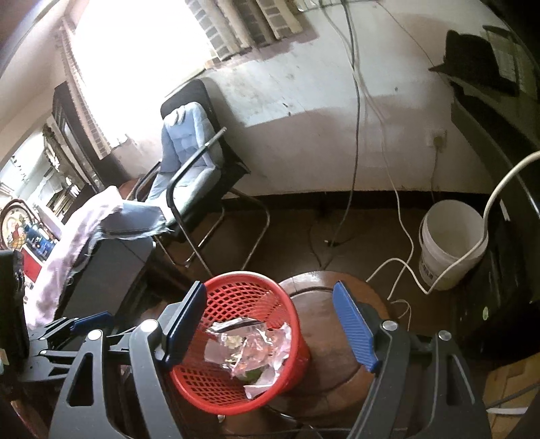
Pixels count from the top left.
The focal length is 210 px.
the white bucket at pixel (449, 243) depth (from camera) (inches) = 22.3
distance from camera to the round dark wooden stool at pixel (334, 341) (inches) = 13.0
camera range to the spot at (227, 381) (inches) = 11.2
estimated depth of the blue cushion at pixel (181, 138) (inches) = 34.8
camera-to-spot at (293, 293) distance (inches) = 16.9
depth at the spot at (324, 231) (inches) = 40.2
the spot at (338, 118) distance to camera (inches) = 27.7
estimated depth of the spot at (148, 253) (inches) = 11.5
